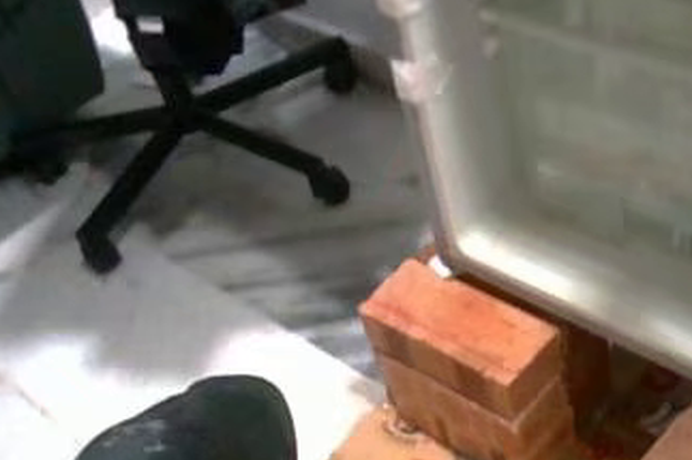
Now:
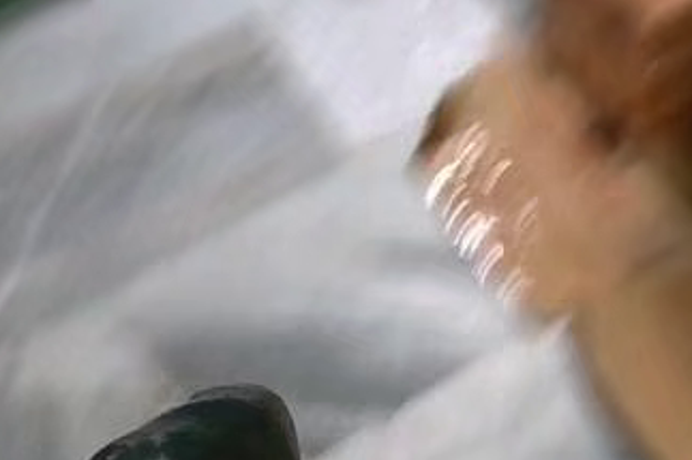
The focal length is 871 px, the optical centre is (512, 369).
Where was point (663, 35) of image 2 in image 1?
[523, 386]
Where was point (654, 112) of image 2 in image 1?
[529, 453]
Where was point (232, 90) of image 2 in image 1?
out of view
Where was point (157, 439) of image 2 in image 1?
on the gripper
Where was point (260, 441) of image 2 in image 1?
on the gripper
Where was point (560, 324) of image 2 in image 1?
out of view
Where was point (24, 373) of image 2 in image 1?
out of view
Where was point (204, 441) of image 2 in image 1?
on the gripper
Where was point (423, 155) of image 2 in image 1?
out of view
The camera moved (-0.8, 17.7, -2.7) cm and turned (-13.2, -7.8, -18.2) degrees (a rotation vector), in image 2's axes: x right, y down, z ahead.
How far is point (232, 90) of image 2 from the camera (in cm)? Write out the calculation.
In image 1: out of view, so can't triangulate
Depth by eye ≈ 103.9 cm
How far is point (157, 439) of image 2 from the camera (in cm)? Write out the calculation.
In image 1: it moves with the camera, so can't triangulate
Depth by eye ≈ 7.7 cm
